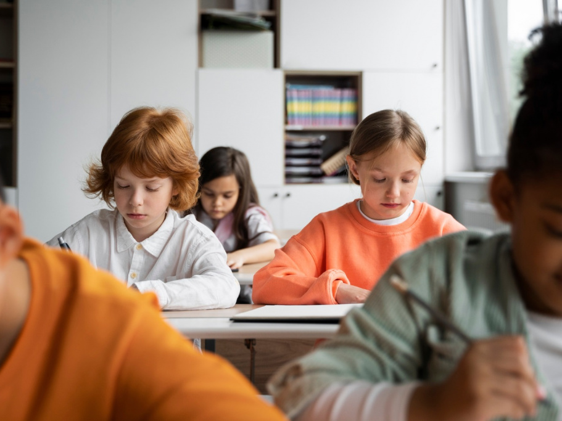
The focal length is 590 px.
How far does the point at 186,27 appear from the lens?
14.3 ft

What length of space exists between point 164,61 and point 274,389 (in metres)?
4.06

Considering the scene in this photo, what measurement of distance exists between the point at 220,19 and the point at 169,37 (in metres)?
0.41

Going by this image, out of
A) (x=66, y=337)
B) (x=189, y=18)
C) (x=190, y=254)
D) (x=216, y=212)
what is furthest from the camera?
(x=189, y=18)

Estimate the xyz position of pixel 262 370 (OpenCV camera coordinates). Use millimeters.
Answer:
(-89, 763, 2817)

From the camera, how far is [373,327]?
64cm

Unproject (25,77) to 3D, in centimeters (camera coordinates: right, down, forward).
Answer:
(-189, -98, 434)

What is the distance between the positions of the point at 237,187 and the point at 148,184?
1387 mm

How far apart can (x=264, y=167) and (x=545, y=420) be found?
13.0 ft

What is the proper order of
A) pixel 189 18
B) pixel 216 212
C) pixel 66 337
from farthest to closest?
pixel 189 18, pixel 216 212, pixel 66 337

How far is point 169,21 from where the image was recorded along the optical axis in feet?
14.3

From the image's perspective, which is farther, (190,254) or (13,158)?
(13,158)

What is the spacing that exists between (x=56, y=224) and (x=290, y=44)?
223 cm

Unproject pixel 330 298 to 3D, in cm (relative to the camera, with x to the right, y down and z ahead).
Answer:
(12, 22, 150)

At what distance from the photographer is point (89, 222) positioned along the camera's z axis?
1788mm

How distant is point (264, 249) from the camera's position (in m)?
2.71

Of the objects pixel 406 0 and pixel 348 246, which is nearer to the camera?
pixel 348 246

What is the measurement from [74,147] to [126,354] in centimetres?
410

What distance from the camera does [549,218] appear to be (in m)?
0.60

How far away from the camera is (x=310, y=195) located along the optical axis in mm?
4537

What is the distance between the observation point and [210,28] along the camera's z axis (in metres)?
4.31

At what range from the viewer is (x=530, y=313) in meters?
0.70

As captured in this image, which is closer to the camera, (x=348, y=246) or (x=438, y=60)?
(x=348, y=246)
